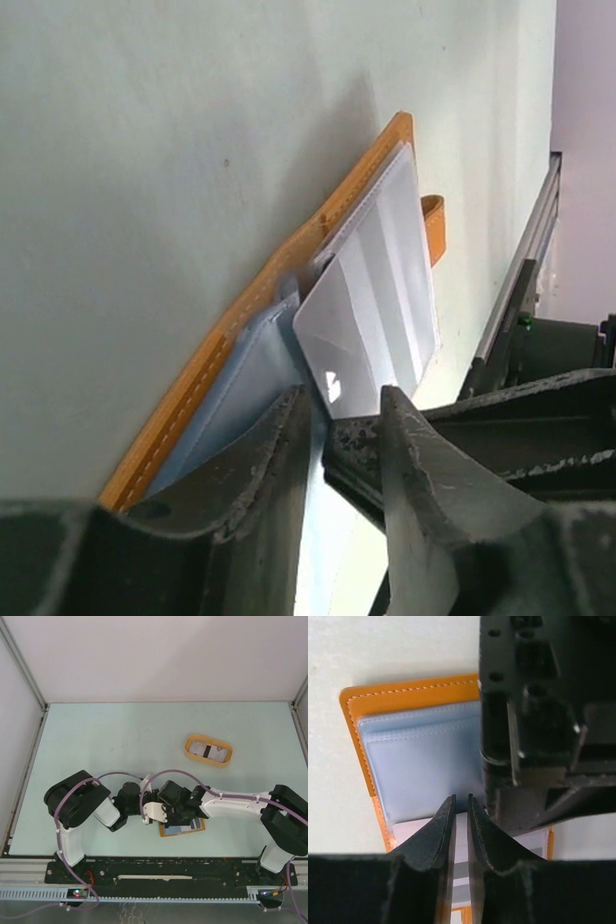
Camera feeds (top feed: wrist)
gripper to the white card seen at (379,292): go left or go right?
Right.
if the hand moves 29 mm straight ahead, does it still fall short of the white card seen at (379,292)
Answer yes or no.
yes
